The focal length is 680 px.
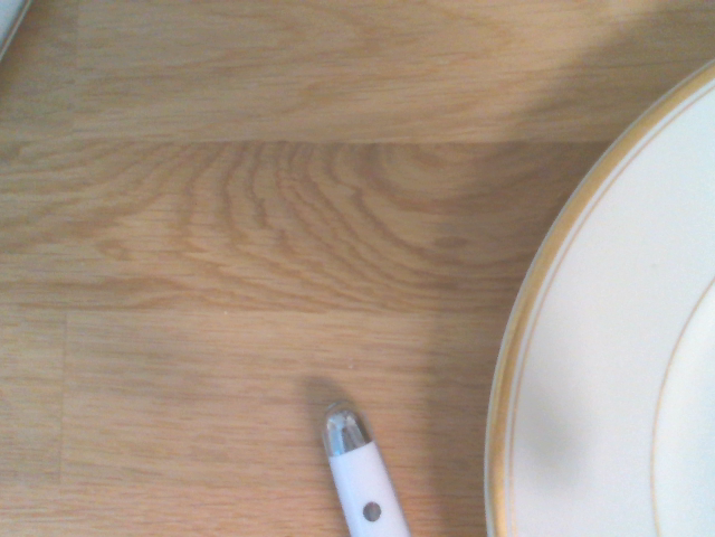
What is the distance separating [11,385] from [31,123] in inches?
3.13

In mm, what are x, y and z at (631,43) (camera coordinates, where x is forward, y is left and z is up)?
(204, -81, 65)

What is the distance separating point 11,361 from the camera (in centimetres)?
20.4

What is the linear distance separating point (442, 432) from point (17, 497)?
127mm

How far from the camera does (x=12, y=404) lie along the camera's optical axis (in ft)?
0.666

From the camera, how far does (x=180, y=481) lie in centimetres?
20.0

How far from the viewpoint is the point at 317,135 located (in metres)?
0.206

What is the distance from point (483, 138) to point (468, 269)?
4.0 centimetres

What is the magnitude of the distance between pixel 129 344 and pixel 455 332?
9.7 centimetres

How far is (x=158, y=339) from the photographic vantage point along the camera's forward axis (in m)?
0.203

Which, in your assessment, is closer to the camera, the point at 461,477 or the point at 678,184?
the point at 678,184

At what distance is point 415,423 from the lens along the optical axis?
0.199 m

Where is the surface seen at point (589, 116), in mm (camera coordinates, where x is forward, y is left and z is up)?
(203, -69, 43)

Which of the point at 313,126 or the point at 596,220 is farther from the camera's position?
the point at 313,126

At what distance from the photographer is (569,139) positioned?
0.203 m

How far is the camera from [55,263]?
0.206m

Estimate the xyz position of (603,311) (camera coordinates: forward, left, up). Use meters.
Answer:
(0.171, -0.061, -0.012)

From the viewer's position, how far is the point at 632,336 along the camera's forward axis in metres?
0.173

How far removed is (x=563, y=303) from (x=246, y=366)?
3.65 inches

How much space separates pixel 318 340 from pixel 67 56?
0.117 meters

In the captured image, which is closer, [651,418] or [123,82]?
[651,418]
